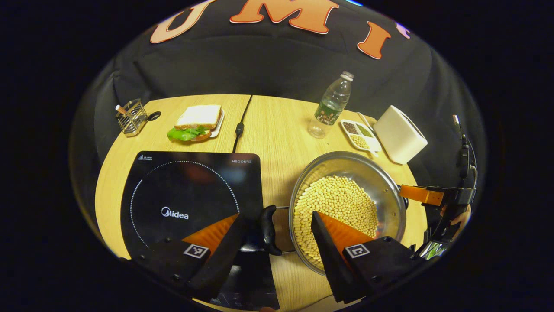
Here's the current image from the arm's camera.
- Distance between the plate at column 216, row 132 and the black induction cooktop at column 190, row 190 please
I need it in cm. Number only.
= 19.0
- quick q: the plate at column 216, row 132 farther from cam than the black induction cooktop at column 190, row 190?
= yes
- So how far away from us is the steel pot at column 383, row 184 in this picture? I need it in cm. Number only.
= 24.4
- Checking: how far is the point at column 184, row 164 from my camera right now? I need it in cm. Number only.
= 20.3
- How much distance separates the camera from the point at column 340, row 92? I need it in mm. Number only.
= 275
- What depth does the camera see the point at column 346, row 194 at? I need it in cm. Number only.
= 25.9
